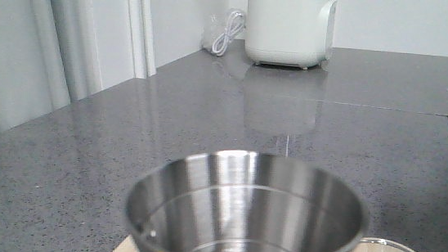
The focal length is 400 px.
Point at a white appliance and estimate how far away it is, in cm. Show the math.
Pixel: (288, 32)
Opposite edges: (246, 34), (332, 34)
Span in the image = 332 − 246 = 86 px
Physical span ≈ 20.9 cm
Depth = focal length × physical span / span in the image = 400 × 20.9 / 86 = 97.2 cm
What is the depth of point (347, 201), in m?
0.081
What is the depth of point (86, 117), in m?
0.655
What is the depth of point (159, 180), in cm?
8.6
